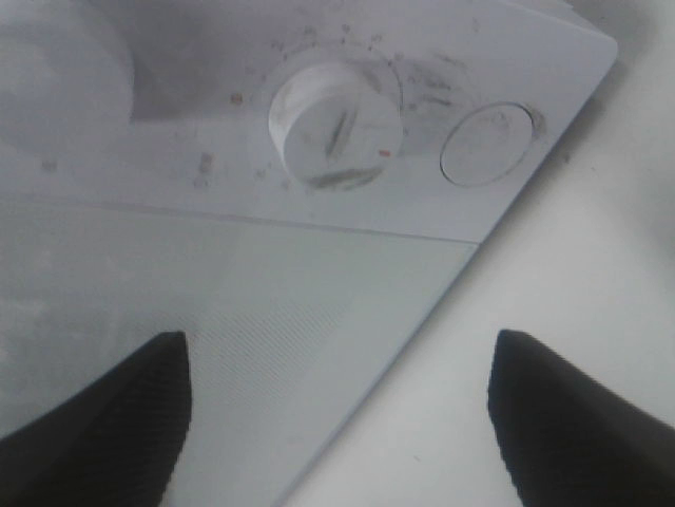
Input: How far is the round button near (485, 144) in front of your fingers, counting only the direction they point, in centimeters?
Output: 8.2cm
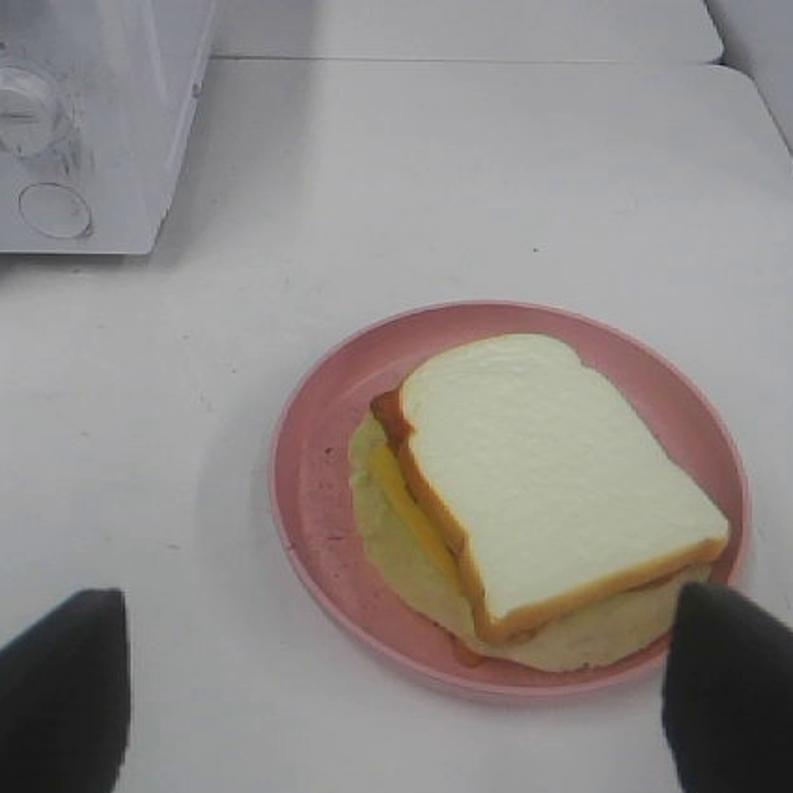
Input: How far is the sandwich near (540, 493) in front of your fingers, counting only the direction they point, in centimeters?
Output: 23.4cm
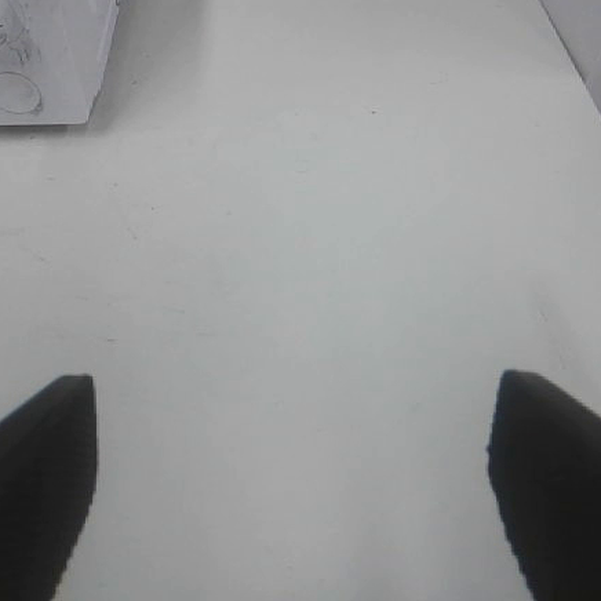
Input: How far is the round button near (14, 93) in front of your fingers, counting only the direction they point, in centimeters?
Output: 39.4cm
